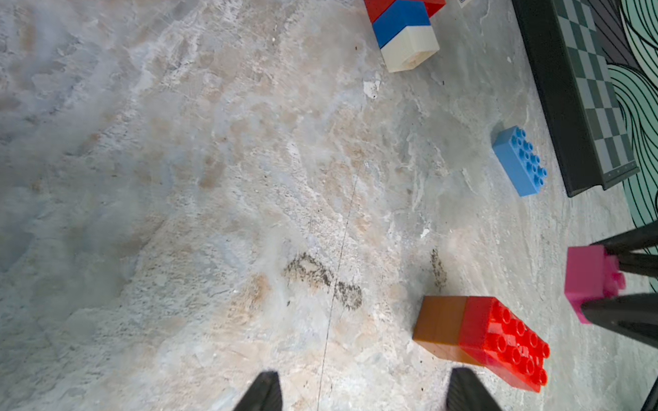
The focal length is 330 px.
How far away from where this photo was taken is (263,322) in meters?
0.184

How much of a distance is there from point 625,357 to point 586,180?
0.239 meters

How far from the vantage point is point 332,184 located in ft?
0.725

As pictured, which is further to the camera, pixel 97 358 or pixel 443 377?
pixel 443 377

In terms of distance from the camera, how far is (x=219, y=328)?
173 millimetres

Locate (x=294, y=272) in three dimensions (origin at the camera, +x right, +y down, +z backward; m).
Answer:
(-0.019, 0.036, -0.197)

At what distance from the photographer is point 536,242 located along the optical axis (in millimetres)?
344

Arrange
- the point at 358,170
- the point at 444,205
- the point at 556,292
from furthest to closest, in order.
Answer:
the point at 556,292 > the point at 444,205 > the point at 358,170

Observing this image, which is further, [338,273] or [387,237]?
[387,237]

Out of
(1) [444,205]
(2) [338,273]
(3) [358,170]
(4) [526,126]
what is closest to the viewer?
(2) [338,273]

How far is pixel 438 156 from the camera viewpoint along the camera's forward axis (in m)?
0.282

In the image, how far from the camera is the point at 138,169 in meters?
0.167

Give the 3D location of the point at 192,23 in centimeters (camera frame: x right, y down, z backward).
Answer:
(-7.5, -9.5, -19.2)

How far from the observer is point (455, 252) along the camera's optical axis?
0.270m

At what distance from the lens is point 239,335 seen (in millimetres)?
177

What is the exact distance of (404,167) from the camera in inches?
10.13

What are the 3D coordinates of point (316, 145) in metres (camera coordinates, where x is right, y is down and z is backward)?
(-0.007, -0.037, -0.219)

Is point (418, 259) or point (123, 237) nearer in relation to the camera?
point (123, 237)

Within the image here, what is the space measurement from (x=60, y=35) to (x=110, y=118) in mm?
39

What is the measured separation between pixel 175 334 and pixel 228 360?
0.093 ft

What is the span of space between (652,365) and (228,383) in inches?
25.23

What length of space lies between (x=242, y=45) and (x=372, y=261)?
0.152 metres

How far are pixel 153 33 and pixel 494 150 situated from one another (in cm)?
30.2
